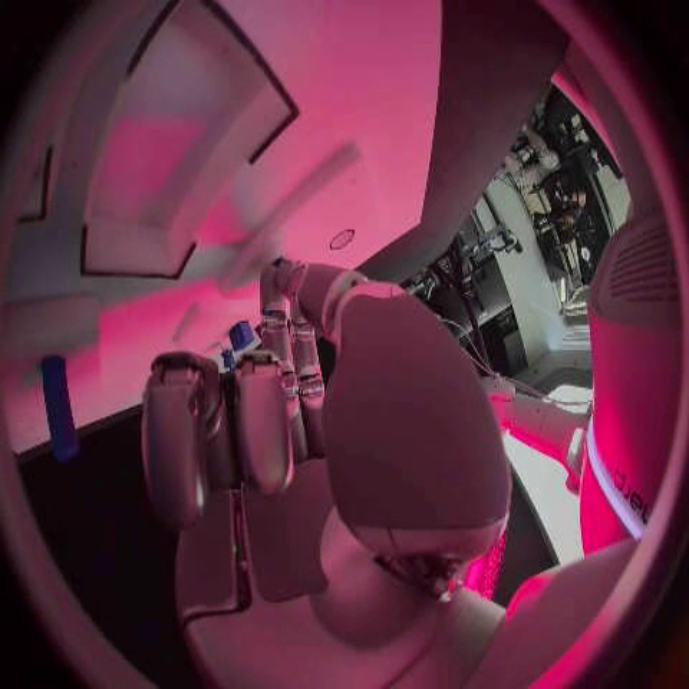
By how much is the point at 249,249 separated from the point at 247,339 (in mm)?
91

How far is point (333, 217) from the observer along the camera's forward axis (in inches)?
4.67

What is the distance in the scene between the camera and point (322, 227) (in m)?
0.12

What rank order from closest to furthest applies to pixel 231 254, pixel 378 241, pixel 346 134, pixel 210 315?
1. pixel 346 134
2. pixel 231 254
3. pixel 210 315
4. pixel 378 241

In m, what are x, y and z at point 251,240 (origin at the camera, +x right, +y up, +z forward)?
(-0.049, 0.046, 0.095)

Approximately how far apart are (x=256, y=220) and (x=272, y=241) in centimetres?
2.0

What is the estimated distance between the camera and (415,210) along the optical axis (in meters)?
0.17

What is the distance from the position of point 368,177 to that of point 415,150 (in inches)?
1.40

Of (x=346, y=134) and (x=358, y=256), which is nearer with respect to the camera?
(x=346, y=134)

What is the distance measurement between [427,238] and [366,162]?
26.3 cm

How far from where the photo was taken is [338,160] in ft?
0.26

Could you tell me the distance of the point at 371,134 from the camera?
0.07 metres

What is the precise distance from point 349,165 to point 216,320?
14.0 cm

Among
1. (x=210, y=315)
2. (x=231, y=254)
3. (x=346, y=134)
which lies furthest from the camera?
(x=210, y=315)

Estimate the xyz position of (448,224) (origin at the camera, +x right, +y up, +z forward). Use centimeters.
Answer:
(19.2, 16.9, 28.9)

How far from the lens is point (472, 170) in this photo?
146 millimetres

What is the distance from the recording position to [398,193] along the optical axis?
0.13 metres

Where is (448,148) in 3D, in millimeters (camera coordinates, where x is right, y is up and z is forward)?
(82, 118, 105)

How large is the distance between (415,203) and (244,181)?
0.16 metres

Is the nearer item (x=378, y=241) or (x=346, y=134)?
(x=346, y=134)

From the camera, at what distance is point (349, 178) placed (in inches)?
3.70

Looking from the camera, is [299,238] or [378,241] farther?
[378,241]

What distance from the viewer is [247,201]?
0.07m
